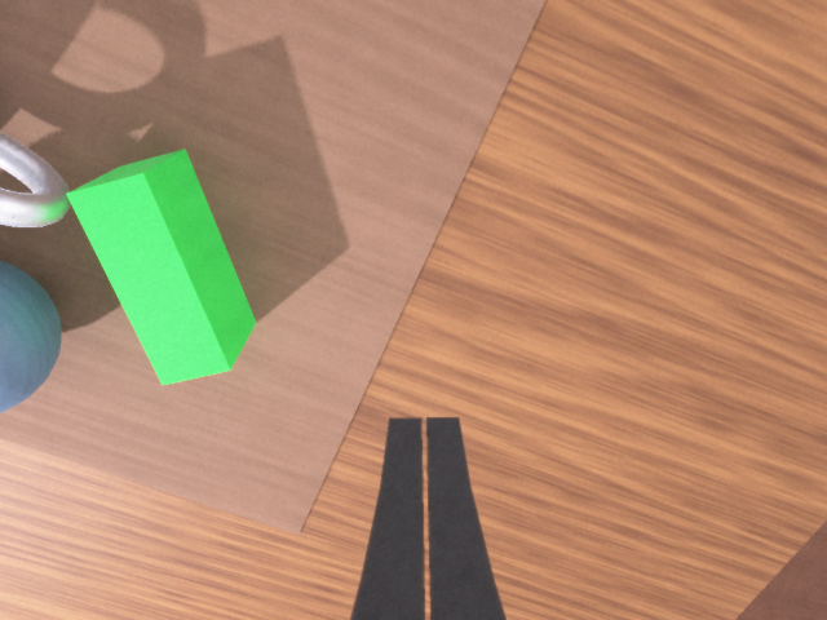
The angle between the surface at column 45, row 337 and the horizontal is 89 deg.
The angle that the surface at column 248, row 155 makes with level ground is 0 deg.
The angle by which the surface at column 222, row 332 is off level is 90 deg.
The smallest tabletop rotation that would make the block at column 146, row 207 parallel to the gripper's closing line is 77 deg.
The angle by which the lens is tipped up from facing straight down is 26 deg.
